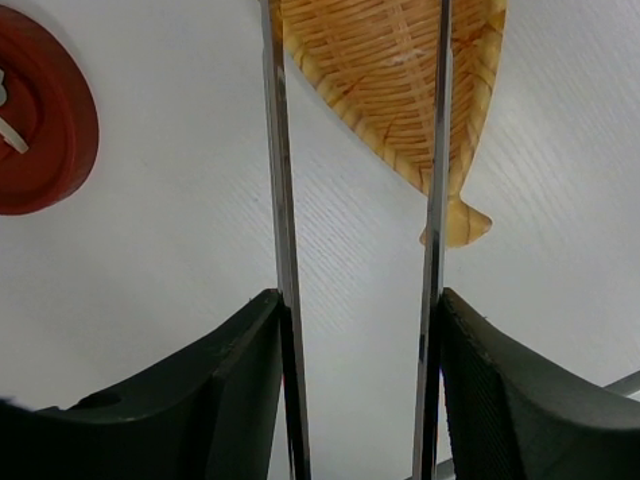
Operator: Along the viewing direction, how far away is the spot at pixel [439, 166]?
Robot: approx. 0.224 metres
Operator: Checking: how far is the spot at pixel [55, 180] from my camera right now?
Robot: approx. 0.305 metres
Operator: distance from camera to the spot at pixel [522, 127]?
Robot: approx. 0.251 metres
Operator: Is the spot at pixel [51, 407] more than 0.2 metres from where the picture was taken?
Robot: yes
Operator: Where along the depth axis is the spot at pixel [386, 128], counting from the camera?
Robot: approx. 0.233 metres
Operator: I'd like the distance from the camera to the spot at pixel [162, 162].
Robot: approx. 0.303 metres
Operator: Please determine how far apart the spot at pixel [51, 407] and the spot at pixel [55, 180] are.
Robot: approx. 0.199 metres
